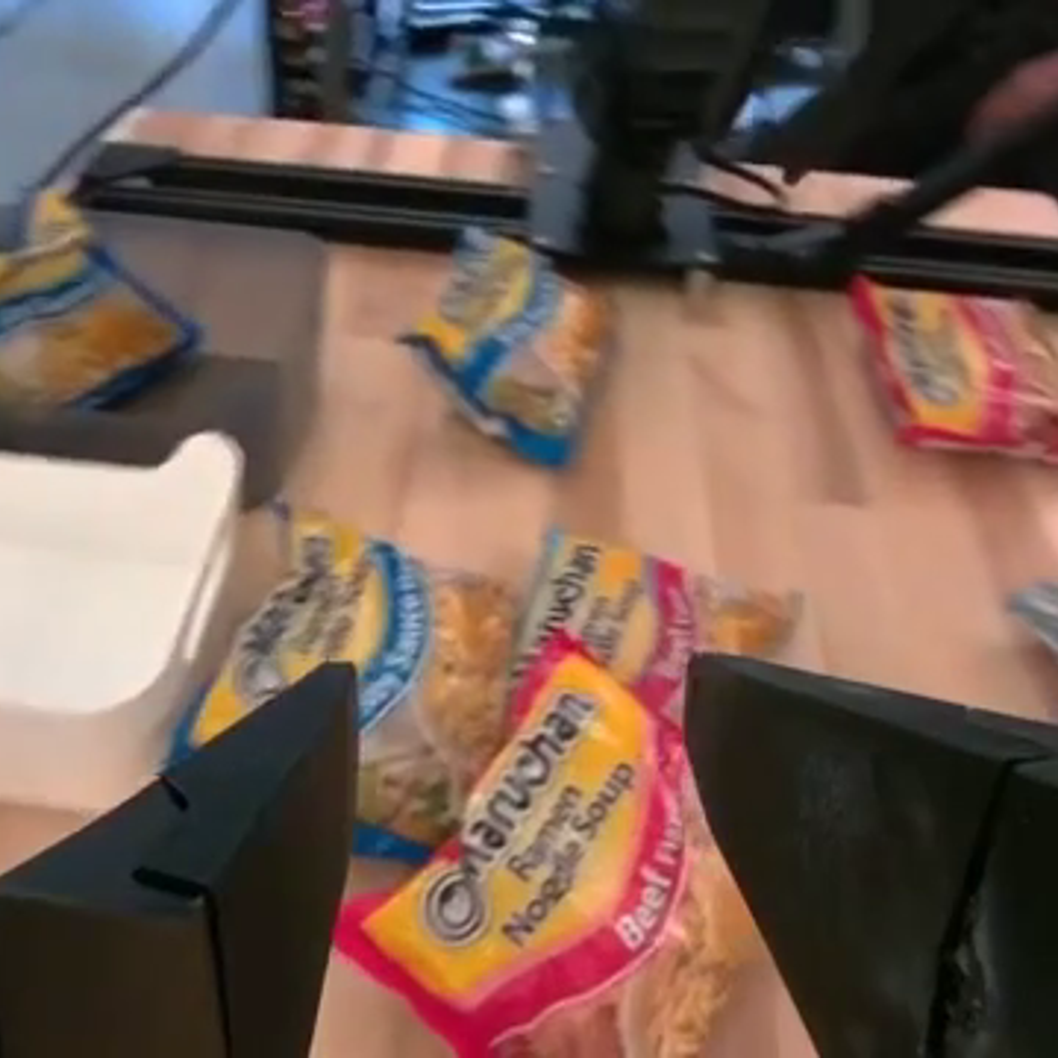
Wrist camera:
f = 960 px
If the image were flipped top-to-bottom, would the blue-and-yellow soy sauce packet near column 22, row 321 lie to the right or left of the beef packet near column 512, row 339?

Left.

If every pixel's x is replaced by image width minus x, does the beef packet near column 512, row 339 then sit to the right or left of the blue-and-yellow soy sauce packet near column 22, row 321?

Left.

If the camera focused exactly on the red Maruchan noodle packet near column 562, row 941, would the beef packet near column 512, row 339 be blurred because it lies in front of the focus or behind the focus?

Behind the focus.

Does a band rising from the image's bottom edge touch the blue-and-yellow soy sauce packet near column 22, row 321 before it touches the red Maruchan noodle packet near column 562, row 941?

No.

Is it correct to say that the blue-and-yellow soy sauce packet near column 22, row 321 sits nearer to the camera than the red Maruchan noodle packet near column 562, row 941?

No.

